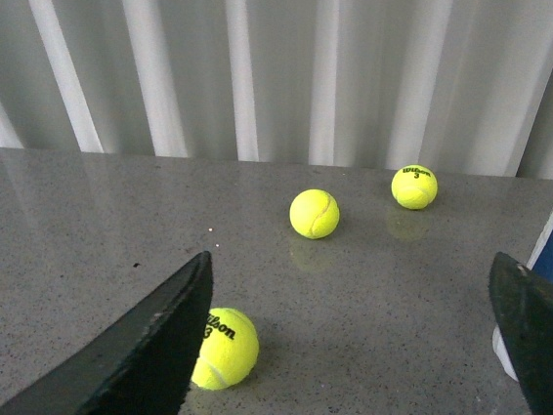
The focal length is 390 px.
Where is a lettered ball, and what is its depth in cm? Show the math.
Position in the image: (413, 186)
Edges: (392, 187), (437, 187)
Span in pixels = 437 − 392 = 45 px
True span ≈ 6.5 cm
Depth = focal length × true span ÷ span in pixels = 390 × 6.5 ÷ 45 = 56.3 cm
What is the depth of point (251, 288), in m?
0.442
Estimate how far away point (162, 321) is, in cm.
7.3
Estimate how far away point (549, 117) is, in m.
0.653
